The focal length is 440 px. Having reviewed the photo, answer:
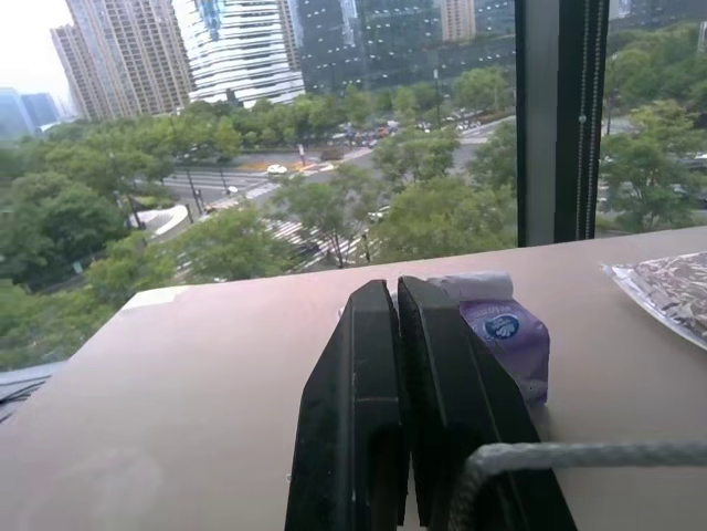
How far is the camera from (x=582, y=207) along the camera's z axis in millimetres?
775

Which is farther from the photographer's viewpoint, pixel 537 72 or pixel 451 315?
pixel 537 72

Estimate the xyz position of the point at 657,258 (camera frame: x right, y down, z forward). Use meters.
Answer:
(0.306, -0.011, 0.433)

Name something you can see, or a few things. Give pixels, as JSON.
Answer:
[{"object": "white cord drawstring", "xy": [574, 455]}]

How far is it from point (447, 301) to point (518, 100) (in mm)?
982

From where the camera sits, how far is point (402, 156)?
0.983 metres

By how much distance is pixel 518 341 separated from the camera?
263 mm

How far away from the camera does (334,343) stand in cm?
7.4

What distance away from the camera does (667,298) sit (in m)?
0.358

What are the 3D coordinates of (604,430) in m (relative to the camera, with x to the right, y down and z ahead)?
(0.158, 0.102, 0.270)

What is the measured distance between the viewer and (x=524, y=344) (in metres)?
0.262

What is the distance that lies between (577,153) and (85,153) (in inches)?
39.32

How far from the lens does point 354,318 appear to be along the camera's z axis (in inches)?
3.02

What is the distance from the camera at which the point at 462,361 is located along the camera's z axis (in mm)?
66

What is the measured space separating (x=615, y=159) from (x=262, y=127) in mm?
742

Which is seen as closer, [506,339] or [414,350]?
[414,350]

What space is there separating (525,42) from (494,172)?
0.277m

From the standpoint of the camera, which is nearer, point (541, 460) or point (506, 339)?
point (541, 460)
